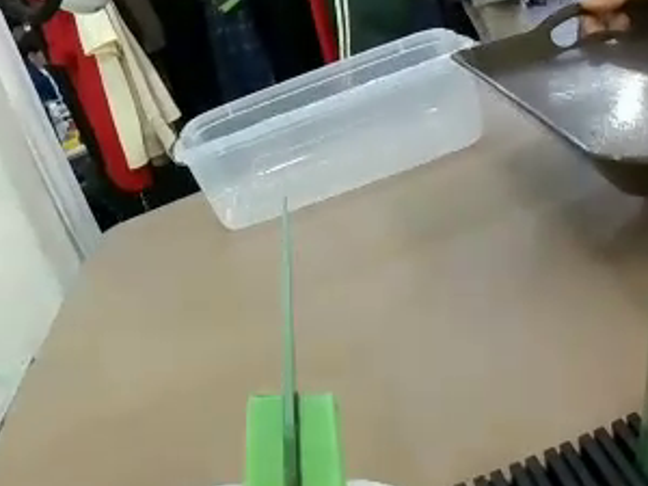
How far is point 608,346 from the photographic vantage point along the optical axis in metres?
0.395

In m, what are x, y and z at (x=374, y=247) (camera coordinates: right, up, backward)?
(0.042, -0.004, -0.640)

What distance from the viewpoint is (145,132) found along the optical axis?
6.740ft

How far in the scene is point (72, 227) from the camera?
2211mm

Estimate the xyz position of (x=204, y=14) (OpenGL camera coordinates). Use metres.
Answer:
(-0.307, 0.593, -1.938)

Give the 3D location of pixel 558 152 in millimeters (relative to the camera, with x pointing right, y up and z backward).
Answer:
(218, 83, -698)

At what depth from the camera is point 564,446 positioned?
31.0 centimetres

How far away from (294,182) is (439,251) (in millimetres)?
234

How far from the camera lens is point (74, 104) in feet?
7.041

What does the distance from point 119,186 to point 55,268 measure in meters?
0.325

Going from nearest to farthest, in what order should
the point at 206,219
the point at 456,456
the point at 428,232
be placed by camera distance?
the point at 456,456
the point at 428,232
the point at 206,219

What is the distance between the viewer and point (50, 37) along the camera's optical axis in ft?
6.494

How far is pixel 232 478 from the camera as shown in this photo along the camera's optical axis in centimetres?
40.4

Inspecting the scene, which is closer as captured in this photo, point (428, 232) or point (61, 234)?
point (428, 232)

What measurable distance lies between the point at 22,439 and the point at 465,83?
1.699ft

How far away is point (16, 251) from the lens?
77.21 inches

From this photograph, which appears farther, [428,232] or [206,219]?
[206,219]

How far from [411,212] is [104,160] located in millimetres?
1669

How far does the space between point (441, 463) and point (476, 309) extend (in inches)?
5.76

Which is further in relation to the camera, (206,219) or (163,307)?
(206,219)

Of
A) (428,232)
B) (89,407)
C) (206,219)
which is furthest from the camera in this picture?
(206,219)

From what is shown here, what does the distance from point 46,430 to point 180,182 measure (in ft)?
5.481

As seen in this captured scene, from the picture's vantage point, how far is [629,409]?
0.342 metres
